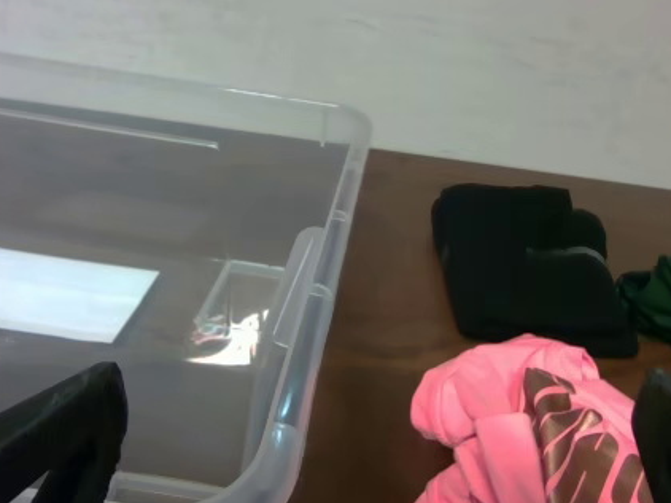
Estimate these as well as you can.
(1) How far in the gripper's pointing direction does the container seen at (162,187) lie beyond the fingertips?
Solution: 26.6 centimetres
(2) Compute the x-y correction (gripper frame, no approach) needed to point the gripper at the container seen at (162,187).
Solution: Left: 15.4 centimetres, down: 5.9 centimetres
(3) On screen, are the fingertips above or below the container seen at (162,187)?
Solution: Below
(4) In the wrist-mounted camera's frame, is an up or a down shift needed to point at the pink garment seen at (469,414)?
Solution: Down
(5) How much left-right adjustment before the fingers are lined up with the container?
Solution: Left: 15.4 centimetres
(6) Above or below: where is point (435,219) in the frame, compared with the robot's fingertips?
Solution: Above
